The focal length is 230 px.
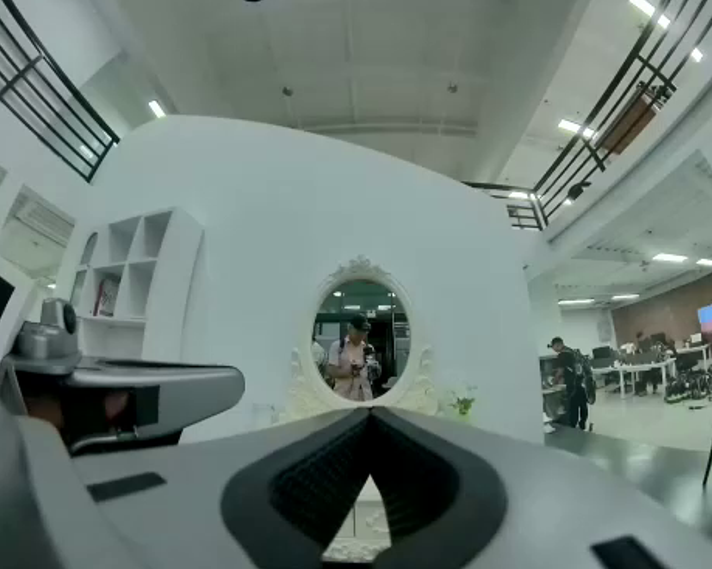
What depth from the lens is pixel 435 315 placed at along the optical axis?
105.1cm

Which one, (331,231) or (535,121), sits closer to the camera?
(331,231)

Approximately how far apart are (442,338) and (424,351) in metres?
0.122

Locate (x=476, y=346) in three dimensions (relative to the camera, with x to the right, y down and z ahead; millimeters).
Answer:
(566, 292, 995)

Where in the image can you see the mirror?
(363, 340)

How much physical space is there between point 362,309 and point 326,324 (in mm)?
184

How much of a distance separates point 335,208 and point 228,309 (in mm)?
787

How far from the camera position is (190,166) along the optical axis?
1.495 metres

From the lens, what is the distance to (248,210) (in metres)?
1.320

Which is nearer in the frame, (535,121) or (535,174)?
(535,121)

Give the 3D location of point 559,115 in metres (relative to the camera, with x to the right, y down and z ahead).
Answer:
(3.831, -3.294, 2.974)

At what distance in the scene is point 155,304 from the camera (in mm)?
954

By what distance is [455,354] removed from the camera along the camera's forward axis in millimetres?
989

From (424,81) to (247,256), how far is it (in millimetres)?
4404

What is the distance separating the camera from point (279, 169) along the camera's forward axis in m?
1.408

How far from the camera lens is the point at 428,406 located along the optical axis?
0.895 meters

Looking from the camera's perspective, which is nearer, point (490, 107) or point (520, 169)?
point (490, 107)

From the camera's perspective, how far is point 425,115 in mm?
3937
